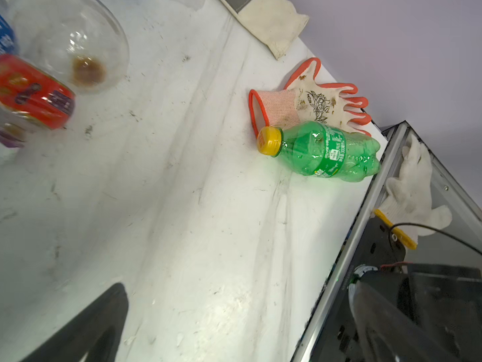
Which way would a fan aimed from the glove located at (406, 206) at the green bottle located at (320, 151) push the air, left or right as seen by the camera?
left

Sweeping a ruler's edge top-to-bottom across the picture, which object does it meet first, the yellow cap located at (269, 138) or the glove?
the yellow cap

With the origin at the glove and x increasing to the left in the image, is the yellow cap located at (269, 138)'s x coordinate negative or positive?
positive

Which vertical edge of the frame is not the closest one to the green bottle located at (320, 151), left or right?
left

